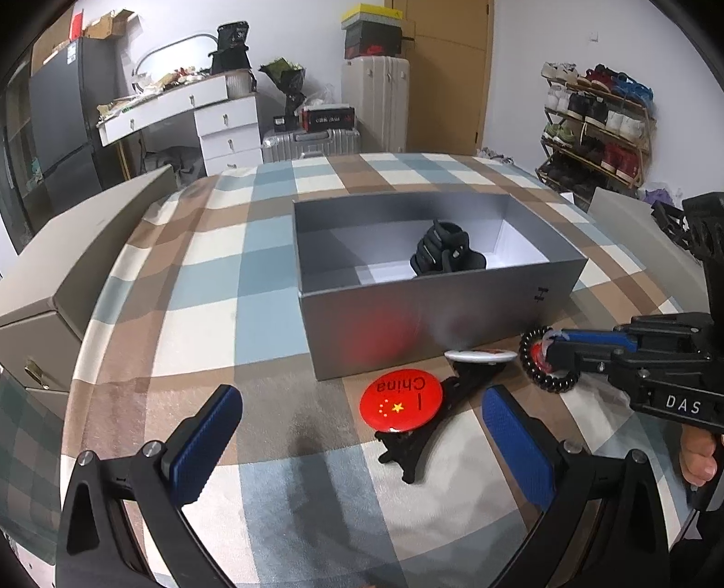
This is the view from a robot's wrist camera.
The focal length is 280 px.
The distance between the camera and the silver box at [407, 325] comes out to 5.4 inches.
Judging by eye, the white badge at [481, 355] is 5.5 inches from the camera.
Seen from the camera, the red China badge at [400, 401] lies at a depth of 5.1 inches.
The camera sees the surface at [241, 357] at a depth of 6.4 inches.
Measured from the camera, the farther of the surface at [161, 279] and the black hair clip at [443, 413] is the surface at [161, 279].
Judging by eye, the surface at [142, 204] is 12.1 inches from the camera.
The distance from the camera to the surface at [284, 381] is 6.0 inches.
